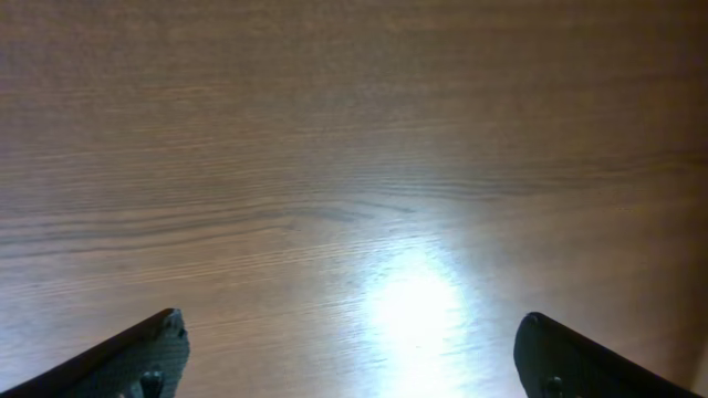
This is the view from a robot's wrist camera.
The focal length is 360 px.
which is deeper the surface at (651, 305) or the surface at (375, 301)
The surface at (651, 305).

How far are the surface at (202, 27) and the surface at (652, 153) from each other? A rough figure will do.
386 millimeters.

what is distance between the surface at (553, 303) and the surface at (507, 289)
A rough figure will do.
61 millimeters.

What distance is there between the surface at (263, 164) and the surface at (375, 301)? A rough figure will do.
149 millimeters.

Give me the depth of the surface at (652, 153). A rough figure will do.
324 millimeters.

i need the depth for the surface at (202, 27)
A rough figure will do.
220 millimeters.

